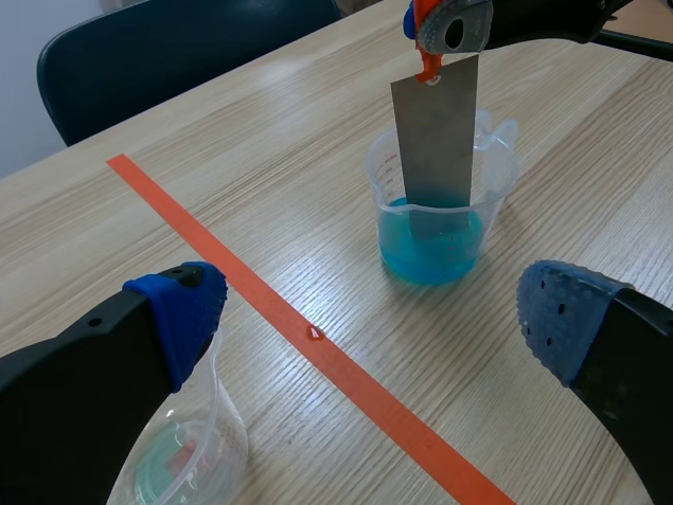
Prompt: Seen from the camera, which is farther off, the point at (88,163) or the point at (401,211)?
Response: The point at (88,163).

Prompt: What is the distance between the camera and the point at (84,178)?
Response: 42.9 centimetres.

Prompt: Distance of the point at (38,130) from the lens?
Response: 115.8 centimetres.

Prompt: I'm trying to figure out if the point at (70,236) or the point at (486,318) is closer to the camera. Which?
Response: The point at (486,318).

